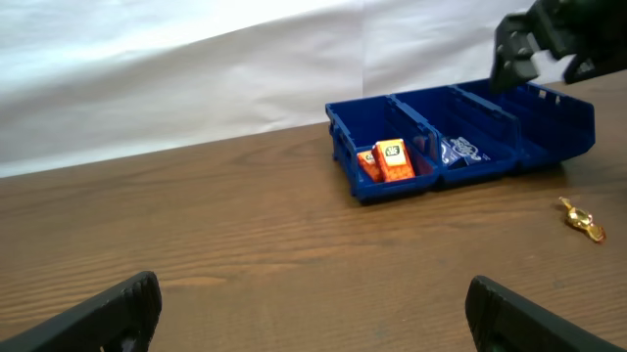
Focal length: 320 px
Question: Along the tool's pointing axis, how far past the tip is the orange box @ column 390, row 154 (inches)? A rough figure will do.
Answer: around 12 inches

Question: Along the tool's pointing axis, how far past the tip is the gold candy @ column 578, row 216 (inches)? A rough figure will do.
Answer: around 9 inches

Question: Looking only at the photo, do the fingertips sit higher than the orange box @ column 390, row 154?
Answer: no

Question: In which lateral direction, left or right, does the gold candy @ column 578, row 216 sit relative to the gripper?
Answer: right

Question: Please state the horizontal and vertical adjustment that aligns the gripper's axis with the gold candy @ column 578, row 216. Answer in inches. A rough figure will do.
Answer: right by 10 inches, then down by 4 inches

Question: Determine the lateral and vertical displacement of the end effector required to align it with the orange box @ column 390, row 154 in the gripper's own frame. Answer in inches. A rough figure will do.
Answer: right by 3 inches, then down by 3 inches

